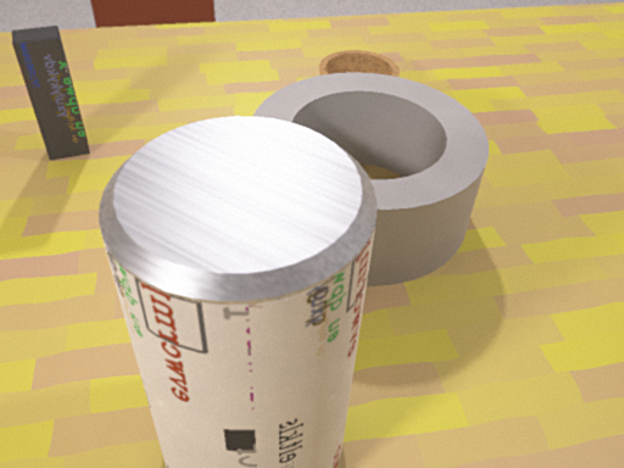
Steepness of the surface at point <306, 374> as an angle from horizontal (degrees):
90 deg
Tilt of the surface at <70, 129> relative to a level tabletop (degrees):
90 deg
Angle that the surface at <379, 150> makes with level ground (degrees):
90 deg
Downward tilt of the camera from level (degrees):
43 deg
